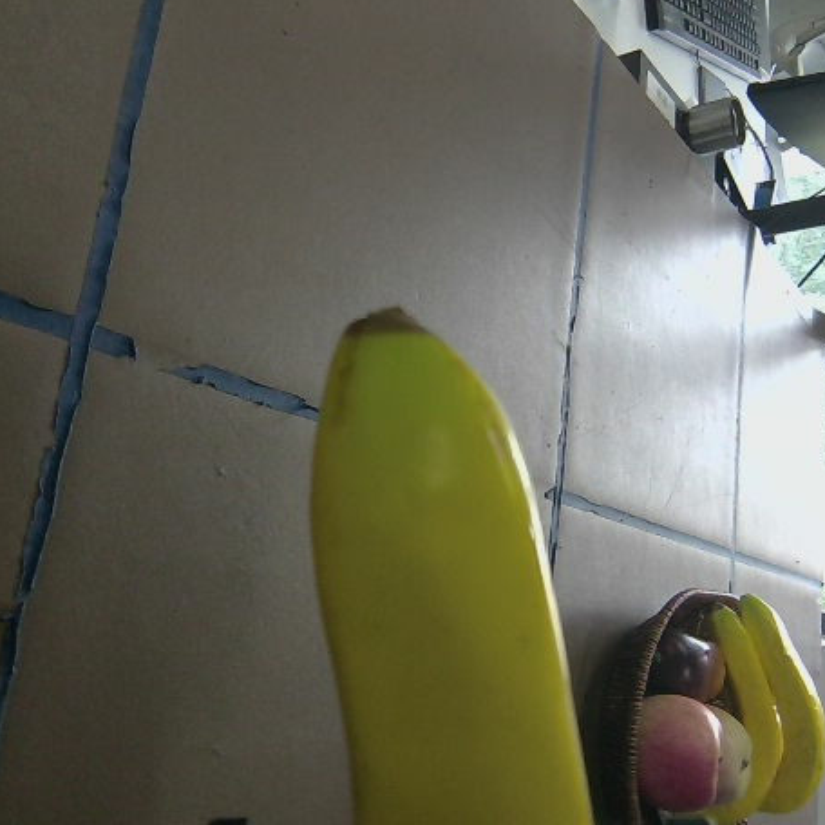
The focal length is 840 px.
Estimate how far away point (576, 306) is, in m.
0.665
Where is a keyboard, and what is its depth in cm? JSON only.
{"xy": [702, 11], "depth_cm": 118.8}
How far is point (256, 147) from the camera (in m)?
0.412
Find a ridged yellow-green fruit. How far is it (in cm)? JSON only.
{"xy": [442, 626], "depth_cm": 12.3}
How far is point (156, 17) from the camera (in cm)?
37.0
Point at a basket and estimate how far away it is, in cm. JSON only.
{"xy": [623, 739], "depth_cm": 62.0}
